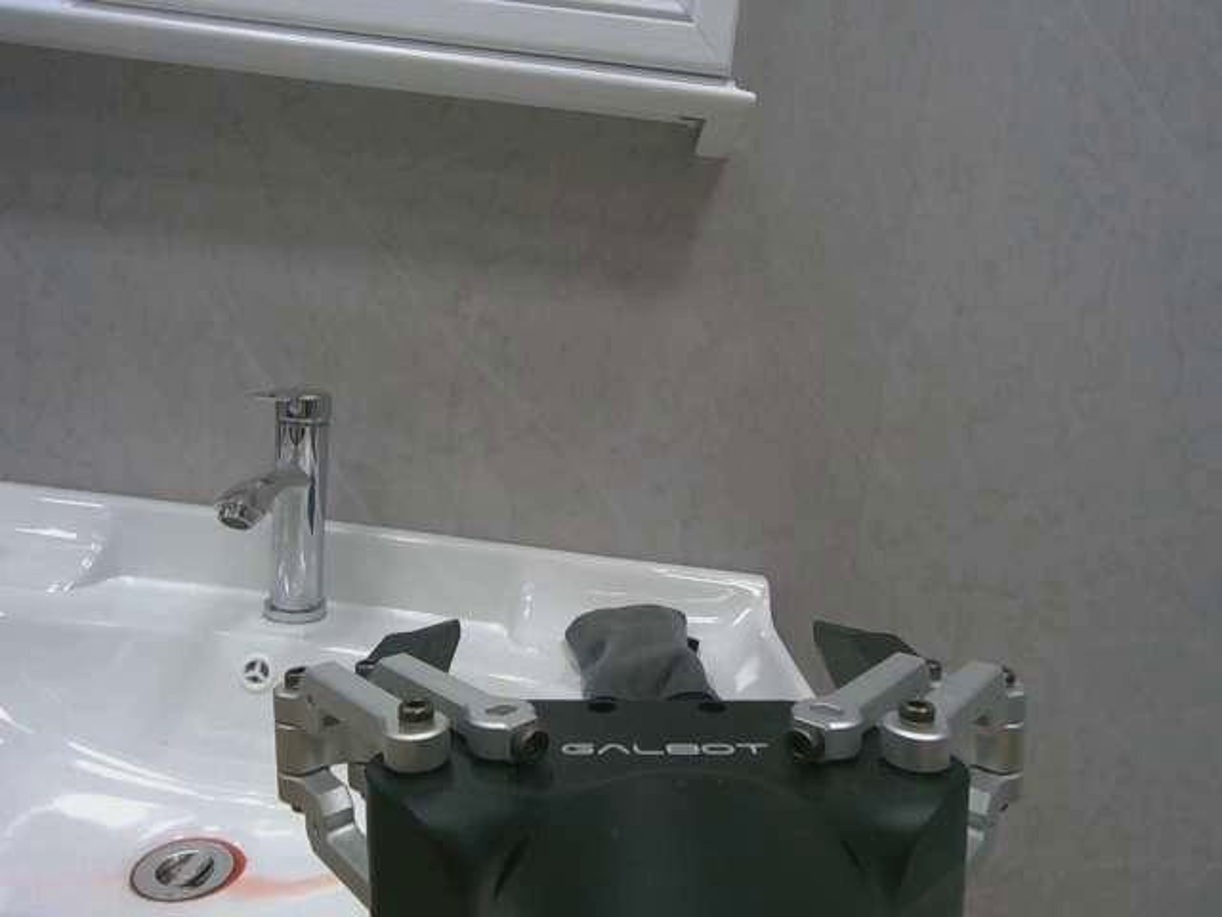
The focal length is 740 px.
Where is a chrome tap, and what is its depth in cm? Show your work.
Pixel: (293, 501)
Edge pixels: (269, 615), (275, 394)
Apparent size = √((275 - 269)² + (615 - 394)²) = 221 px
Real size ≈ 18.2 cm
Depth = focal length × real size / apparent size = 740 × 18.2 / 221 = 60.9 cm
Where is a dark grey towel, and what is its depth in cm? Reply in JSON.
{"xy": [634, 656], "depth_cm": 50.7}
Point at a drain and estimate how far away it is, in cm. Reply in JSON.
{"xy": [184, 870], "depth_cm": 48.2}
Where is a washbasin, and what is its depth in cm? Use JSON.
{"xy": [115, 633], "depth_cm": 56.1}
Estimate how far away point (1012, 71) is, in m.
0.62
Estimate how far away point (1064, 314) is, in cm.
64.2
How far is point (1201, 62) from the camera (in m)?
0.61
